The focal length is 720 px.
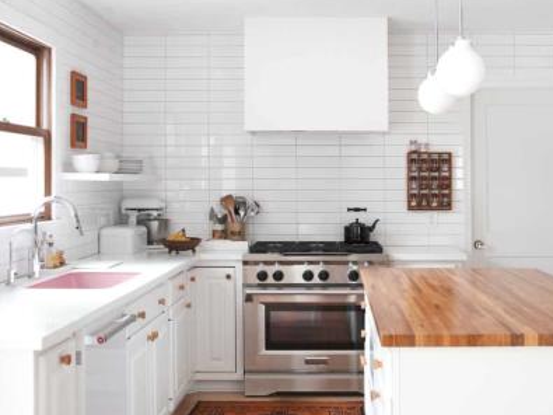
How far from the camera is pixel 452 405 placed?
2267 mm

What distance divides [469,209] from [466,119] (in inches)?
27.1

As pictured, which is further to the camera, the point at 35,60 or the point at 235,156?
the point at 235,156

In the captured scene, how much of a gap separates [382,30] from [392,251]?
1.57 meters

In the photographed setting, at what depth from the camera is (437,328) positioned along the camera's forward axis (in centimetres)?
227

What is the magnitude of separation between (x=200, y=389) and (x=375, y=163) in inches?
82.9

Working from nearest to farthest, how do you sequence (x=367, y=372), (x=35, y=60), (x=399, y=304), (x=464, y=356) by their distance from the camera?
(x=464, y=356) < (x=399, y=304) < (x=367, y=372) < (x=35, y=60)

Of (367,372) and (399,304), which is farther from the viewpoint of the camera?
(367,372)

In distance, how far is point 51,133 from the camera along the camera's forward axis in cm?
425

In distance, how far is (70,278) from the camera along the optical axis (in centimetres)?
401

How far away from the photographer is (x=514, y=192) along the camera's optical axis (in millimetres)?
5447

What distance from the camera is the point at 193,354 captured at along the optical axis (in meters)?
5.02

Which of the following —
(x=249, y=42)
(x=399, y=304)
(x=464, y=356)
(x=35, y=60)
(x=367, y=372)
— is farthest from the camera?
(x=249, y=42)

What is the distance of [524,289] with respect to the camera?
311 centimetres

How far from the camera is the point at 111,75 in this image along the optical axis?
532 centimetres

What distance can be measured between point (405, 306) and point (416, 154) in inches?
114

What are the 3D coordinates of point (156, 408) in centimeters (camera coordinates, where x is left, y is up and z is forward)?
(64, -108, 392)

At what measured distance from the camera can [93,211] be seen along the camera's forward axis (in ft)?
16.2

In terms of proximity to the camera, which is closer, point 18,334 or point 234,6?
point 18,334

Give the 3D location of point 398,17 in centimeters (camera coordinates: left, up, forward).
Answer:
(-85, 133, 496)

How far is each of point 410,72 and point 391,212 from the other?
3.56ft

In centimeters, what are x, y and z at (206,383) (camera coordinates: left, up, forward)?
(49, -124, 510)

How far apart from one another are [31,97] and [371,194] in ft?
8.33
